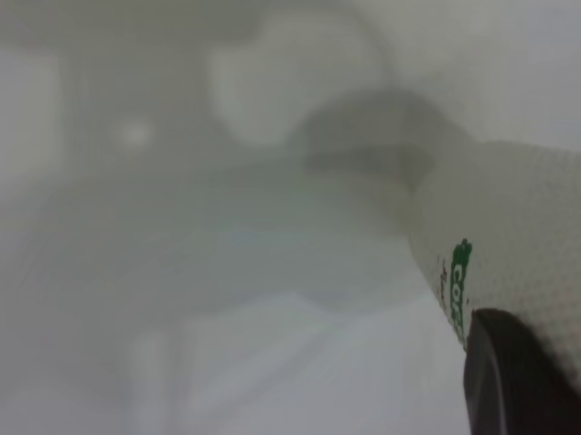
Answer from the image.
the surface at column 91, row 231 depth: 20.7 cm
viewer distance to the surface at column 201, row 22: 20.1 cm
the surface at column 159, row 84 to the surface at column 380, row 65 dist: 8.6 cm
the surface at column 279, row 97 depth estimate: 21.5 cm
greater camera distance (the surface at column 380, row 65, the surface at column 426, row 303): the surface at column 426, row 303
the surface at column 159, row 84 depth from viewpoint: 20.1 cm
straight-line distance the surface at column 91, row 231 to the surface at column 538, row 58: 19.8 cm
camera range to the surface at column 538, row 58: 24.5 cm
